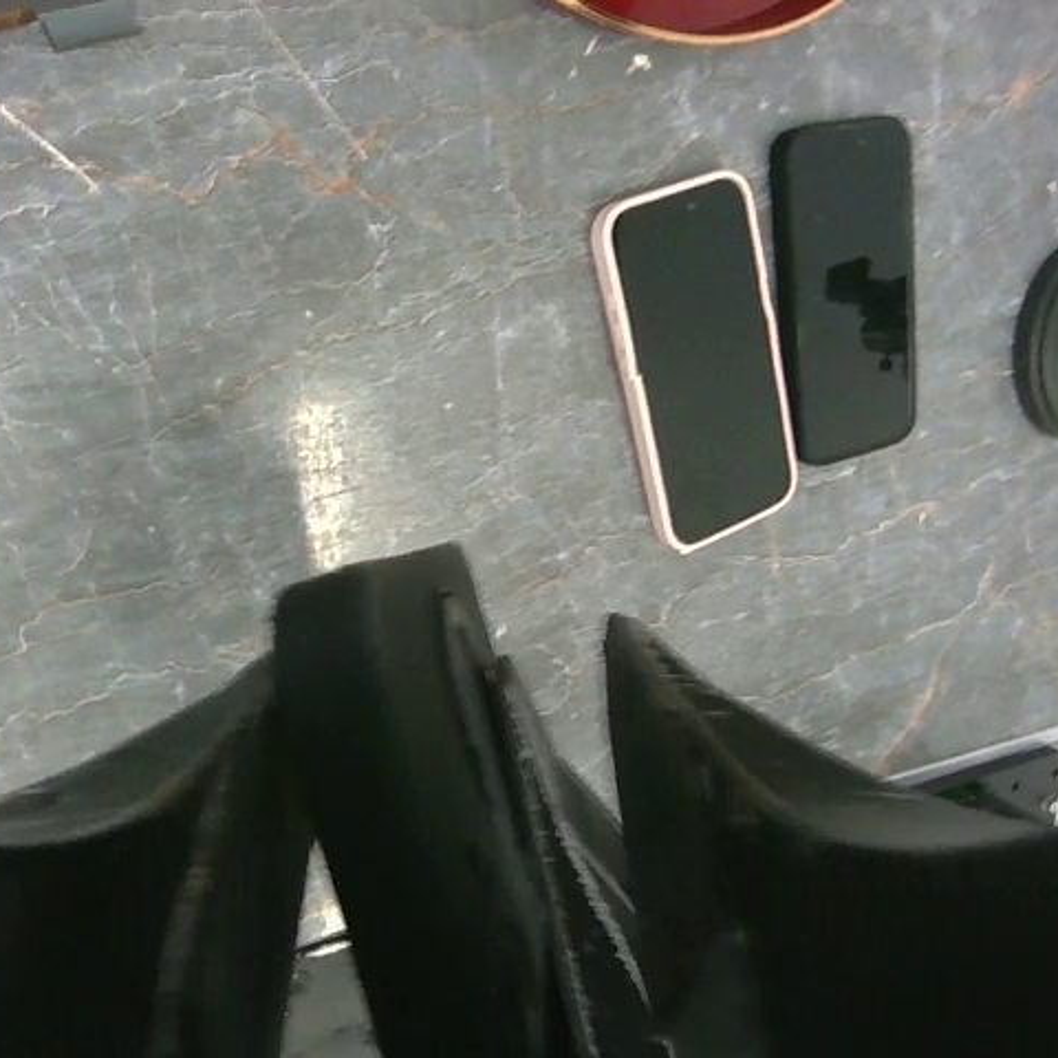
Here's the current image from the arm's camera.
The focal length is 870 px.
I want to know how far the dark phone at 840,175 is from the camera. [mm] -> Relative to the camera, the dark phone at 840,175 sits at a depth of 375 mm.
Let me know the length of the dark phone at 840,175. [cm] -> The true length of the dark phone at 840,175, not its pixel size, is 14.9 cm.
